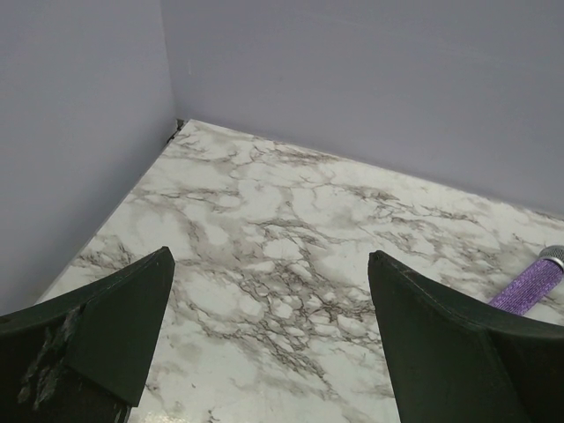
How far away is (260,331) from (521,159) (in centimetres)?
53.0

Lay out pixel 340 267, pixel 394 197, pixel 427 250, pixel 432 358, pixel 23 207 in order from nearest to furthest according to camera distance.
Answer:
pixel 432 358 → pixel 23 207 → pixel 340 267 → pixel 427 250 → pixel 394 197

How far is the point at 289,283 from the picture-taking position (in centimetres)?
48.3

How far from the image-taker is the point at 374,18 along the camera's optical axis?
50.4cm

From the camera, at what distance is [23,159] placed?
391mm

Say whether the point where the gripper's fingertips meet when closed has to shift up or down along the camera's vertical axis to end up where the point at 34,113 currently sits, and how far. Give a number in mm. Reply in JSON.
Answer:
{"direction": "up", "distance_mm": 136}

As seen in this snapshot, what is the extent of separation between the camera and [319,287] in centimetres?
48.3

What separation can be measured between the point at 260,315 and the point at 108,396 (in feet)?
1.18

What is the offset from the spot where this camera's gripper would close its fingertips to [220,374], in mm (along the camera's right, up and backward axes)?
(-67, -164, -244)

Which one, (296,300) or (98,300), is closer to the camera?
(98,300)

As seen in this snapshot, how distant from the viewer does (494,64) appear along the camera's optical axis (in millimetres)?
505

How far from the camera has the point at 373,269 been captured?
0.14 m

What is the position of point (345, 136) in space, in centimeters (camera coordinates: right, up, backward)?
(11.7, 15.1, -65.4)

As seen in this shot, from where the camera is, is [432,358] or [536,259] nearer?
[432,358]

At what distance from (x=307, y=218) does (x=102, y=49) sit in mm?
382

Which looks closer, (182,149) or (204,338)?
(204,338)

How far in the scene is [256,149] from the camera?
667mm

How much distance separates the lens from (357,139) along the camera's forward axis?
652 mm

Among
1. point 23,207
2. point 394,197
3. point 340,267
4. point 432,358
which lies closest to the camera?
point 432,358

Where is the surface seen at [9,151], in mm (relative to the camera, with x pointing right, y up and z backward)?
(-300, 70, -372)

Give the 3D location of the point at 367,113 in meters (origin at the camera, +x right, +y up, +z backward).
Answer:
(0.148, 0.181, -0.610)

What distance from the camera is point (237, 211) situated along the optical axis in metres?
0.56

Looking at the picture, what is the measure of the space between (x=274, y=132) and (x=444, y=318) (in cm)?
64.3

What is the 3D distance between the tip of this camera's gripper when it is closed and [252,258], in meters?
0.36

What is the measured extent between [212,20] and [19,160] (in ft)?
1.20

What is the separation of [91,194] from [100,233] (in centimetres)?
6.8

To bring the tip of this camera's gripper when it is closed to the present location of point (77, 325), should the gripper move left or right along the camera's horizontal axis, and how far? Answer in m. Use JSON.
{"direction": "left", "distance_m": 0.043}
